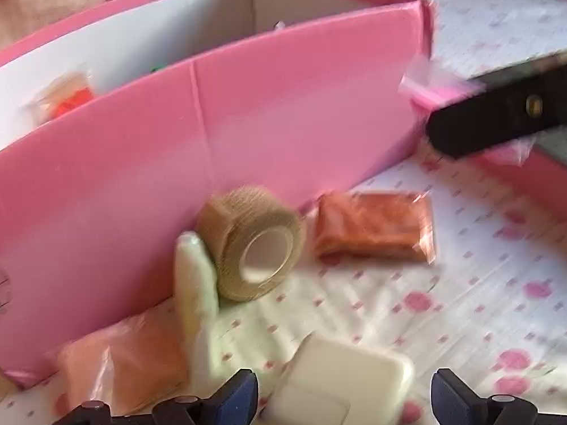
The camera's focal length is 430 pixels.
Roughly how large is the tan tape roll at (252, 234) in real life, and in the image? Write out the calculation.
True size ~ 4.8 cm
Opposite edges: (235, 189), (272, 289)
Size in pixels = sqrt((272 - 235)**2 + (289 - 189)**2) = 107 px
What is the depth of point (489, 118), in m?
0.104
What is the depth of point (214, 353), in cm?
15.2
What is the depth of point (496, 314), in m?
0.184
